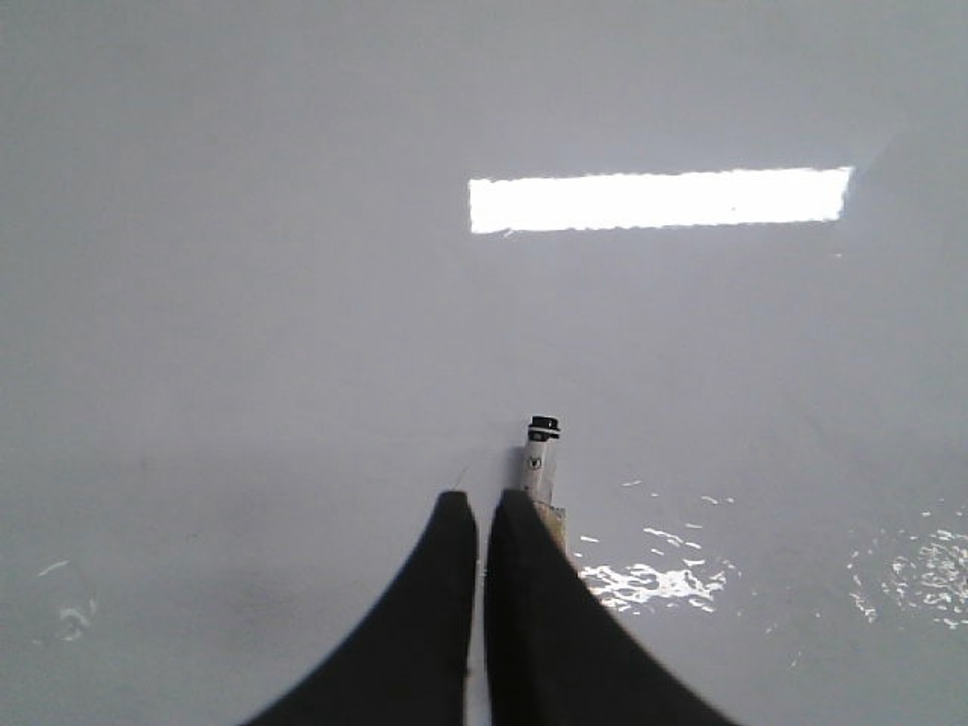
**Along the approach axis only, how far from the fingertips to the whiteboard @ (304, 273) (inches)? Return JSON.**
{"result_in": 11.0}

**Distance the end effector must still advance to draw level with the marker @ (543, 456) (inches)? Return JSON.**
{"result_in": 8.2}

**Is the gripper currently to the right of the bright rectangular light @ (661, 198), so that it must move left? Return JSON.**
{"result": false}

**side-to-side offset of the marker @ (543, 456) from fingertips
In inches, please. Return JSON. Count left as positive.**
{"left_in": -1.2}

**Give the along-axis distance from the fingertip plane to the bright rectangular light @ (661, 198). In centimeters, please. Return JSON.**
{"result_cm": 31.5}

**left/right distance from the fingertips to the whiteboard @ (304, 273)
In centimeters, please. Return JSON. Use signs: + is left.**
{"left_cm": 9.0}

